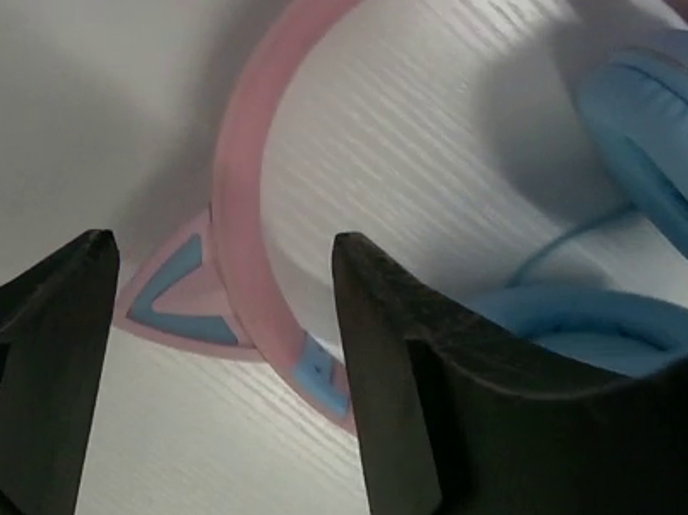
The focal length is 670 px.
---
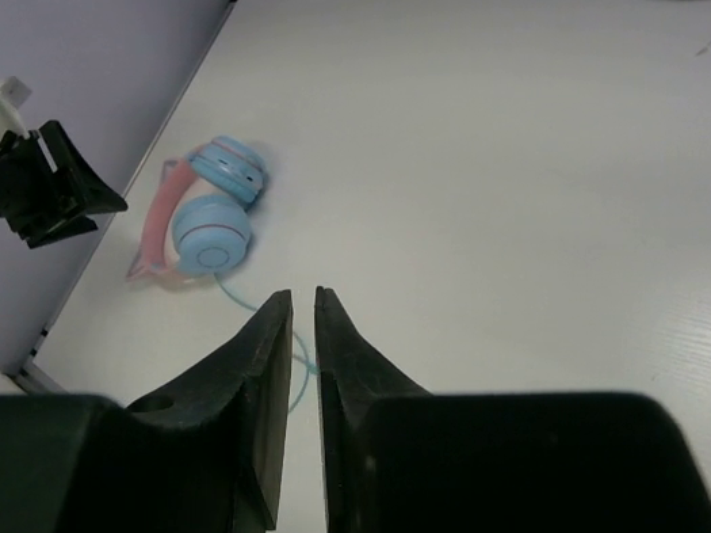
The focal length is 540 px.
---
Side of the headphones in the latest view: left.
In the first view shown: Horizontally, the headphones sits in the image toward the right.
